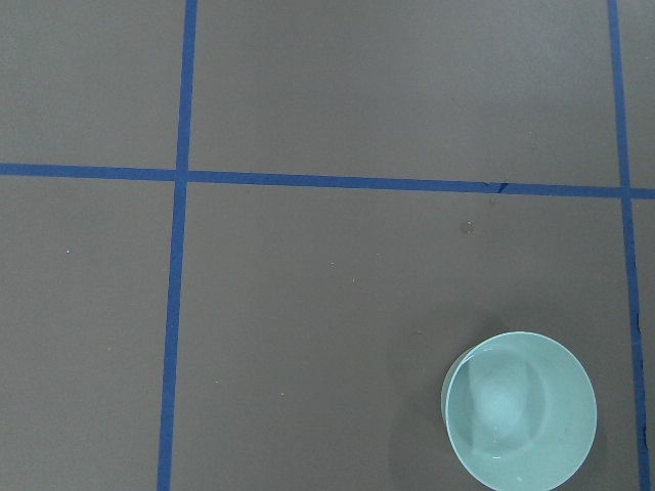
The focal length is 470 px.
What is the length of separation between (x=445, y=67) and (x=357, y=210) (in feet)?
0.527

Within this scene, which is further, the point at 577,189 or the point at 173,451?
the point at 577,189

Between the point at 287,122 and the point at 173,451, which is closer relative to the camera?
the point at 173,451

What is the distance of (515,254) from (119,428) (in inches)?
14.37

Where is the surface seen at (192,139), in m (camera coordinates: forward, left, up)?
(0.412, 0.117, 0.094)

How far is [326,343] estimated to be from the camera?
15.79 inches

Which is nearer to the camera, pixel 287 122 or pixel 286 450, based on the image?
pixel 286 450

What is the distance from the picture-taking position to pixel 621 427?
1.370ft

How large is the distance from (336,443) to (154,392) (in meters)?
0.154

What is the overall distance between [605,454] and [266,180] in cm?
38.1

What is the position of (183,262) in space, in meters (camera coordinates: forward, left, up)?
(0.399, 0.121, -0.012)

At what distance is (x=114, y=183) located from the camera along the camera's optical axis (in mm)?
401

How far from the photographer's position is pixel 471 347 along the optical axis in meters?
0.411

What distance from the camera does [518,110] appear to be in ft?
1.453

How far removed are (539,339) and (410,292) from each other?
10.9cm

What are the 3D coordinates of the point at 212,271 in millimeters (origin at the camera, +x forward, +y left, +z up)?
(400, 97, -20)

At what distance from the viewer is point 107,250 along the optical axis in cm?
39.4

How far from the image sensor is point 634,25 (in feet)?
1.530

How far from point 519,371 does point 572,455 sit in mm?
74

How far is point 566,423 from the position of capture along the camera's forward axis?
396mm

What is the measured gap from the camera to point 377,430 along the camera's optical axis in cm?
39.6
